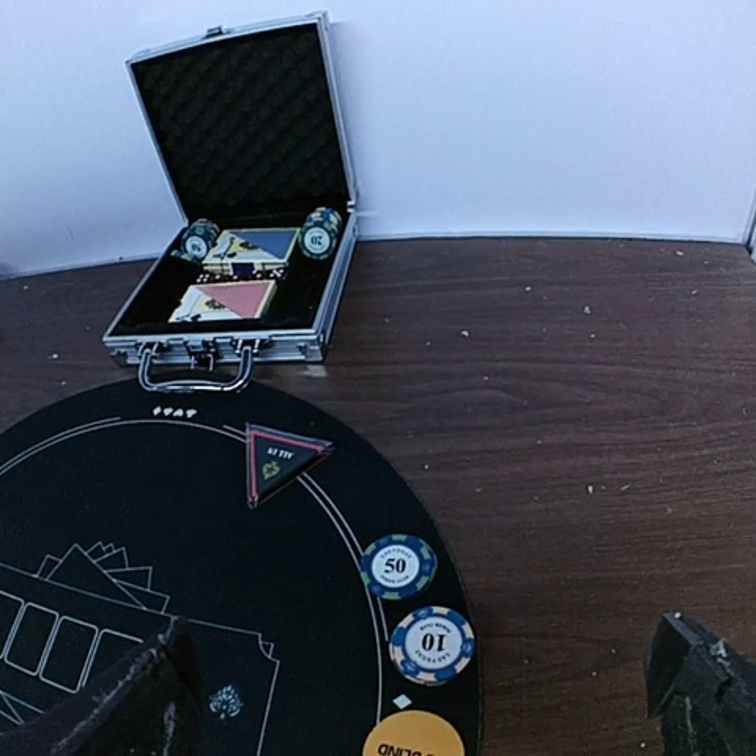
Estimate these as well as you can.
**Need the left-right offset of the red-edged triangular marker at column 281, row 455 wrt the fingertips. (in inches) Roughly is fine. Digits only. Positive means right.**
-4

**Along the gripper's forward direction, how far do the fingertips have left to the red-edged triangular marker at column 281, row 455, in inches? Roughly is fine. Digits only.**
9

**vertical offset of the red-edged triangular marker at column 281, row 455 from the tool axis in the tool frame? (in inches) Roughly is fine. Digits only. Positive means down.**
4

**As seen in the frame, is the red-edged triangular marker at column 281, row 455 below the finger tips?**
no

